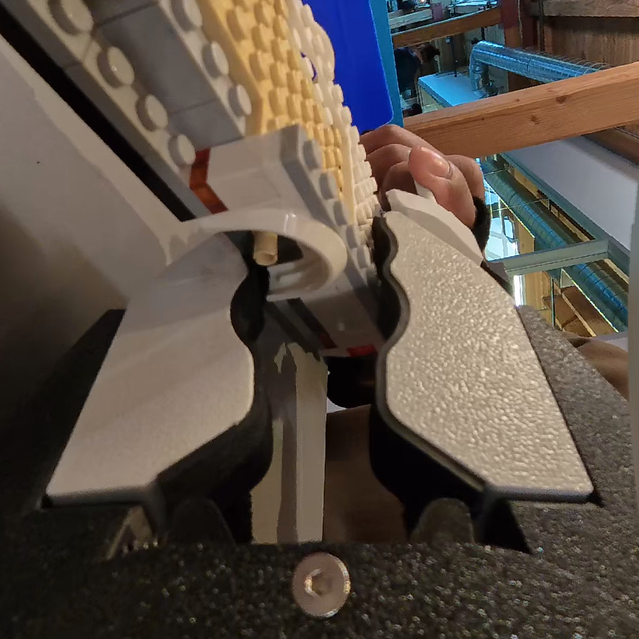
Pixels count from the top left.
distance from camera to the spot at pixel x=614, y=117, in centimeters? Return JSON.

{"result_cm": 164.3}

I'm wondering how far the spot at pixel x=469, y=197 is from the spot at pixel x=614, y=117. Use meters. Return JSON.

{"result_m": 1.877}

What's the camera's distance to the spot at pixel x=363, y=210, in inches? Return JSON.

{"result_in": 4.6}

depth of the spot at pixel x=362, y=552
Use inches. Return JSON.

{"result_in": 2.2}

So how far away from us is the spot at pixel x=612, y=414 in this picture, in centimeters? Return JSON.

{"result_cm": 7.5}

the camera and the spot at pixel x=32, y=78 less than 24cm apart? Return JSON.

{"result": true}

